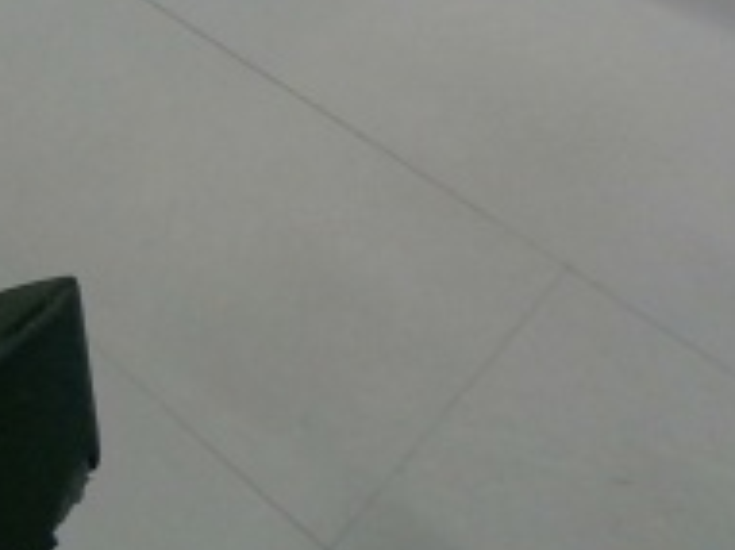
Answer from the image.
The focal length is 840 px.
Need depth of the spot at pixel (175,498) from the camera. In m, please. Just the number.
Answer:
0.197
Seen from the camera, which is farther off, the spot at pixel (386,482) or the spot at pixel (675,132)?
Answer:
spot at pixel (675,132)
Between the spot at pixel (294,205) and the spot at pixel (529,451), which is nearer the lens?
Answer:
spot at pixel (529,451)
